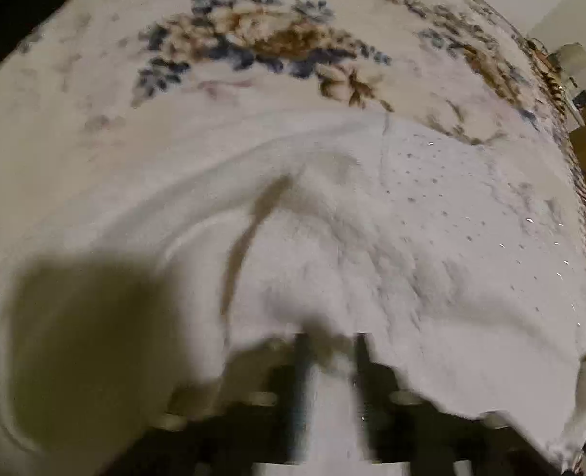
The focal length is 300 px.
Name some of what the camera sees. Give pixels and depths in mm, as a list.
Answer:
- floral bedspread (249, 44): 199 mm
- white fuzzy garment (374, 251): 165 mm

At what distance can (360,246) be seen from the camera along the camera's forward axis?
0.16 metres

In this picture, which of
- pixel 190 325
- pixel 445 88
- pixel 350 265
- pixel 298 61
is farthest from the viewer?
pixel 445 88

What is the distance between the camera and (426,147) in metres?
0.20

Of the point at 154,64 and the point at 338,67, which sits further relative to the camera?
the point at 338,67

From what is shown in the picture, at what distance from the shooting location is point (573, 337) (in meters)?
0.21

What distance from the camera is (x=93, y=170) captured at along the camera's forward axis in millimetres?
141

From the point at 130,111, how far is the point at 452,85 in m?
0.32

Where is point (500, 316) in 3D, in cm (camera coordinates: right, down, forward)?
(15.6, 5.7, 17.7)

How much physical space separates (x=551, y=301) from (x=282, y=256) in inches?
10.81

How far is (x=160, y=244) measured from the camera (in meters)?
0.14

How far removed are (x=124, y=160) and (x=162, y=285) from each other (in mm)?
79

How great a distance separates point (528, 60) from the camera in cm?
55.7

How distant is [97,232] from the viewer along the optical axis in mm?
131

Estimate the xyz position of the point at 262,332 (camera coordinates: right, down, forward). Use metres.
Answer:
(-0.015, 0.043, 0.129)

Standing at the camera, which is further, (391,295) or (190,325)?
(391,295)

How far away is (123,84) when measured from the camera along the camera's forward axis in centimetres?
16.1
